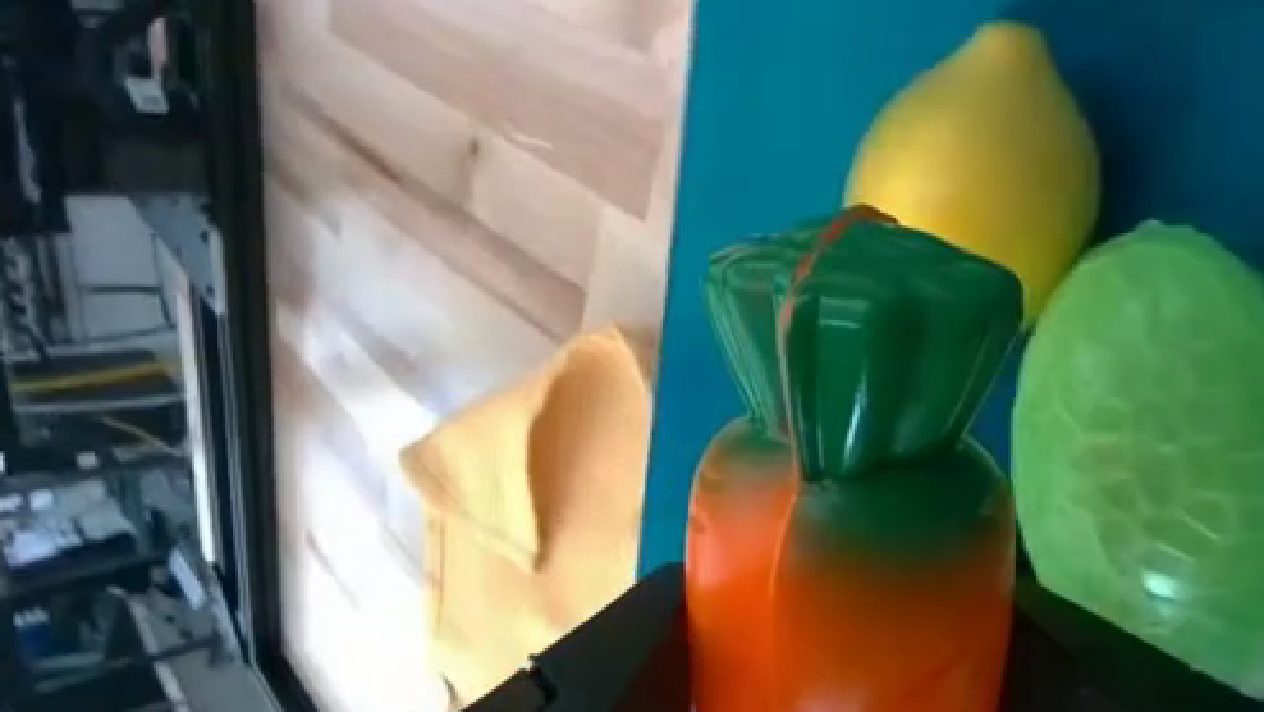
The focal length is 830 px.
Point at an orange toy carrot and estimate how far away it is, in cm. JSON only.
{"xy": [848, 526], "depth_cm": 7.9}
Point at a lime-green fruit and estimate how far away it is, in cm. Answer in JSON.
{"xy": [1196, 472], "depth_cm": 12.5}
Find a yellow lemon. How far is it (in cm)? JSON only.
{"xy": [973, 165], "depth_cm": 13.3}
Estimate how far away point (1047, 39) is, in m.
0.150
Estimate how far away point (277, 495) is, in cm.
54.5
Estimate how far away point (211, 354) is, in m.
0.510
